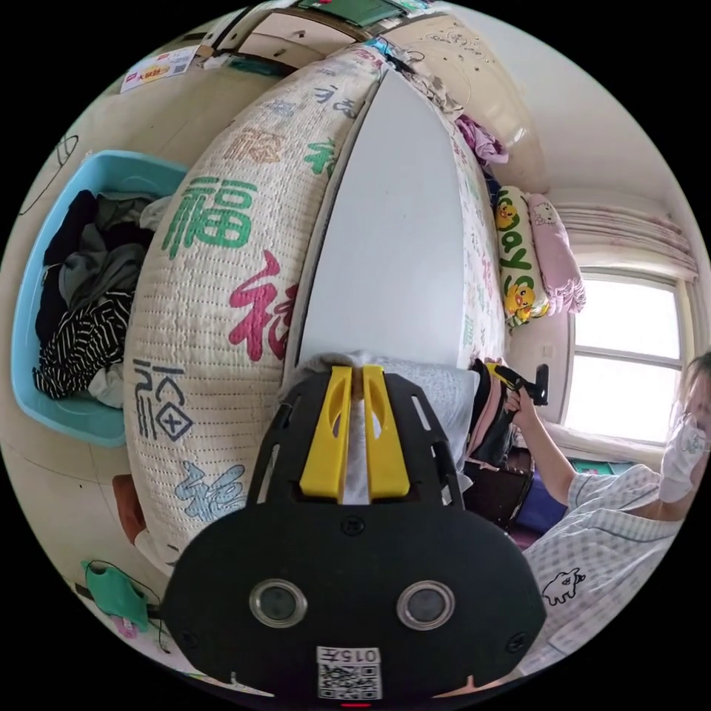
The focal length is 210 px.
What's the distance to the point at column 353, row 241 from the camera position, in inches? No need to be exact. Reply in plain English.
It's roughly 10 inches from the lens.
Which of the two, the point at column 221, row 390 or the point at column 415, row 196, is further from the camera? Reply in plain English.
The point at column 415, row 196, it's more distant.
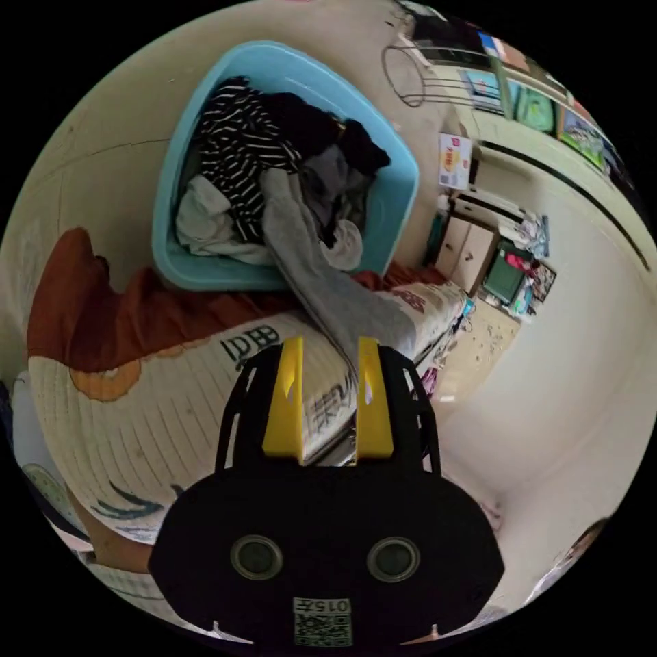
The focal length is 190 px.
What's the distance to the point at column 194, row 403 from the camera position, in inches? No need to be exact. Reply in plain English.
It's roughly 6 inches from the lens.
Which of the two, the point at column 289, row 473 or the point at column 488, row 438, is further from the camera? Reply in plain English.
The point at column 488, row 438, it's more distant.
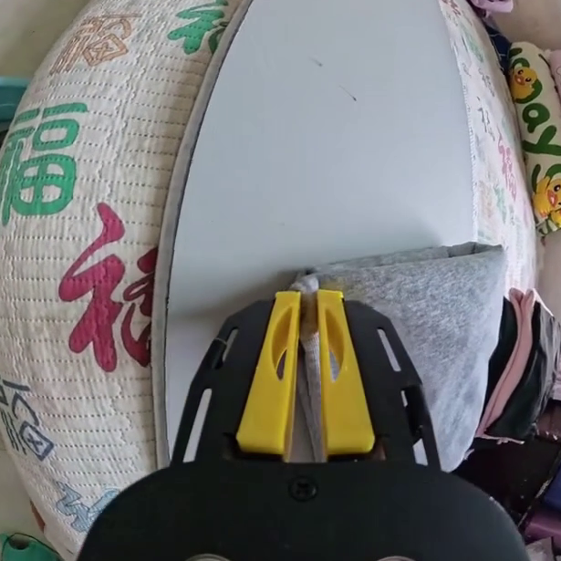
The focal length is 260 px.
What's the distance to the point at column 202, row 164 from the camera position, in inches? No need to be exact. Reply in plain English.
It's roughly 7 inches from the lens.
Which of the two, the point at column 507, row 384 or the point at column 308, row 153, is further from the camera? Reply in plain English.
The point at column 507, row 384, it's more distant.
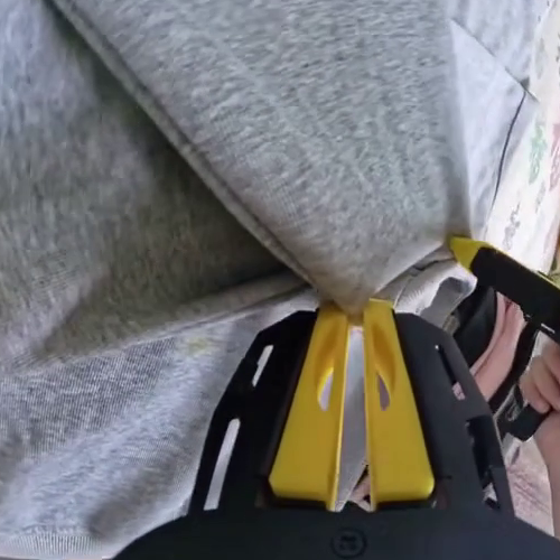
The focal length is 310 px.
What's the distance to the point at column 434, row 486 from the camera position, in inches? No need to be exact. Reply in plain English.
It's roughly 2 inches from the lens.
Which of the two, the point at column 546, row 89 or the point at column 291, row 516, is further from the camera? Reply in plain English.
The point at column 546, row 89, it's more distant.
